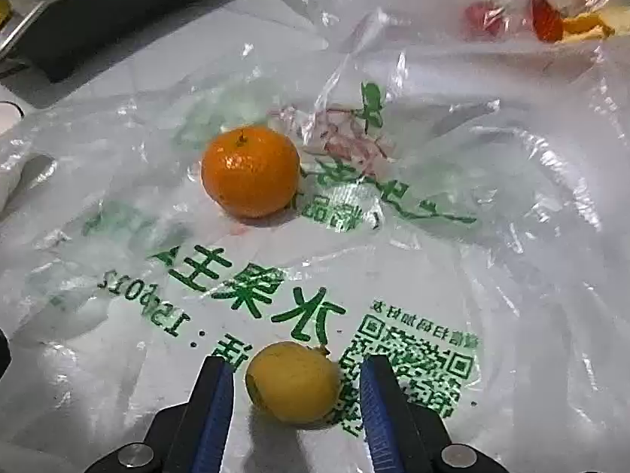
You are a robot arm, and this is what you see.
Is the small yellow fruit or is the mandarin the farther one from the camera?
mandarin

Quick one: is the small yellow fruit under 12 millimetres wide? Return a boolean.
false

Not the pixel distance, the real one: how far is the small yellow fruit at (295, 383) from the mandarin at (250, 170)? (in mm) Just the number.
87

